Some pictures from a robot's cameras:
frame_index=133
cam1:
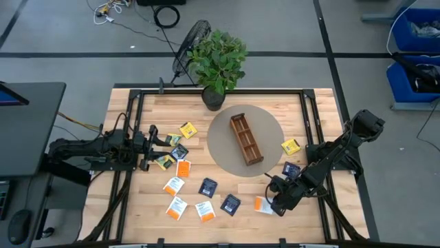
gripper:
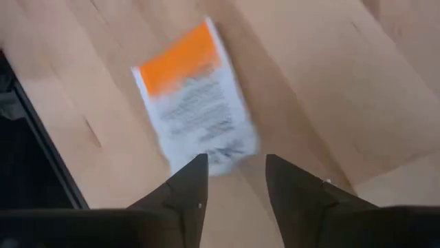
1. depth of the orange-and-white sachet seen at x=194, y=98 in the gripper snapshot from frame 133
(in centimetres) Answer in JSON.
{"value_cm": 13.4}
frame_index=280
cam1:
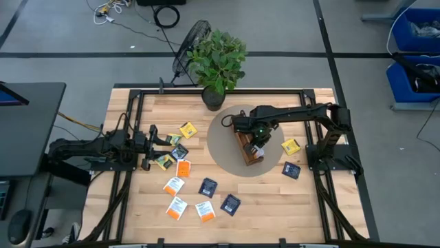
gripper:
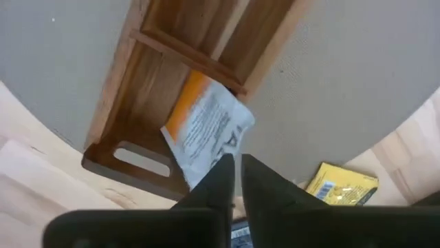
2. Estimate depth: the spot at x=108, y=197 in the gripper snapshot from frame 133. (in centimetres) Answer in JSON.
{"value_cm": 18.6}
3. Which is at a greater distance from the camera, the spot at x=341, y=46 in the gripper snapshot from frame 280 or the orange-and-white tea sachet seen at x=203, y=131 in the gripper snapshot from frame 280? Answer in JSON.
{"value": "spot at x=341, y=46 in the gripper snapshot from frame 280"}
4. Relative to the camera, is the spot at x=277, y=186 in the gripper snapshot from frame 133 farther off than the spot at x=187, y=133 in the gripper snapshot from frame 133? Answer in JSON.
{"value": false}
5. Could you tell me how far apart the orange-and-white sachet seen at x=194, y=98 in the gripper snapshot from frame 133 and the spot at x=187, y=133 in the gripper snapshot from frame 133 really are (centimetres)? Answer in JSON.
{"value_cm": 2.4}
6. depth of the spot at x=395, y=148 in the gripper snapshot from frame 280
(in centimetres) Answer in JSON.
{"value_cm": 22.5}
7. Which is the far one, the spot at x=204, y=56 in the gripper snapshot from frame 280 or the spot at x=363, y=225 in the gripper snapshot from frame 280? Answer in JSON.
{"value": "spot at x=204, y=56 in the gripper snapshot from frame 280"}
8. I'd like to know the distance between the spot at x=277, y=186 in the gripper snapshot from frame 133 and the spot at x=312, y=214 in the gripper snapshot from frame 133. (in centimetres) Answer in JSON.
{"value_cm": 2.5}
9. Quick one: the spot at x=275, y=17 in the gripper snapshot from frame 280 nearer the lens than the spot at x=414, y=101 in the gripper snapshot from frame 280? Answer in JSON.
{"value": true}
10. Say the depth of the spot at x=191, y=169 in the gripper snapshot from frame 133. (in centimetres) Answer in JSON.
{"value_cm": 8.5}
